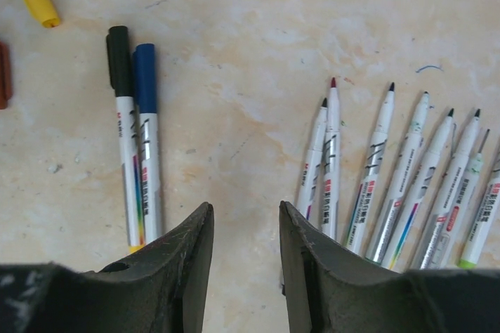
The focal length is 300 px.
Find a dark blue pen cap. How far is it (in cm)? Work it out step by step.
Location: (144, 55)
Edges: (143, 43), (147, 112)
Apparent size = √((147 - 143)² + (112 - 43)²) = 69 px
Actual size ≈ 4.1 cm
Distance = focal length × actual size / apparent size = 300 × 4.1 / 69 = 17.8 cm
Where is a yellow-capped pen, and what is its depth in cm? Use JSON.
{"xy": [47, 11], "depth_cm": 17.4}
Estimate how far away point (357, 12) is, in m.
0.206
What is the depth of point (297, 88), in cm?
20.4
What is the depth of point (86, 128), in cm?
19.0
